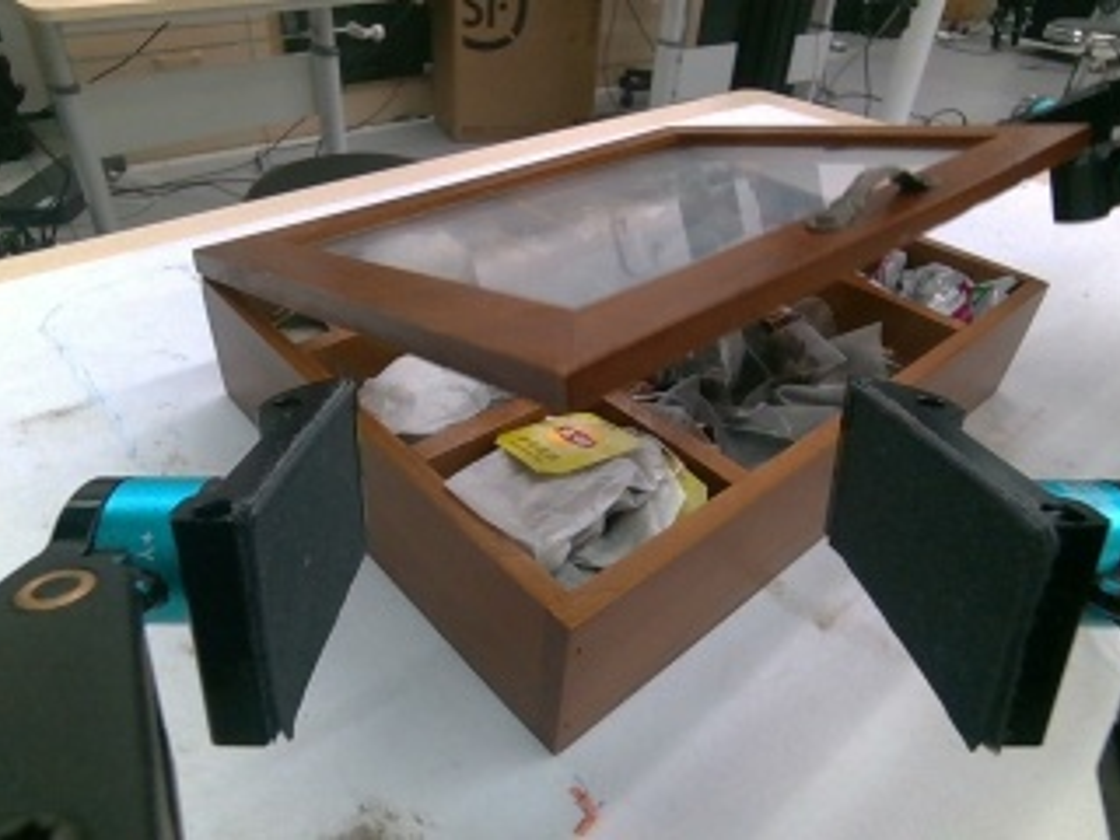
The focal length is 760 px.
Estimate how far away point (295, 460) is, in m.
0.08
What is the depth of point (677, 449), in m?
0.20
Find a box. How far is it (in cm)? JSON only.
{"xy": [512, 47], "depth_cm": 253.6}
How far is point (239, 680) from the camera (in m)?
0.08
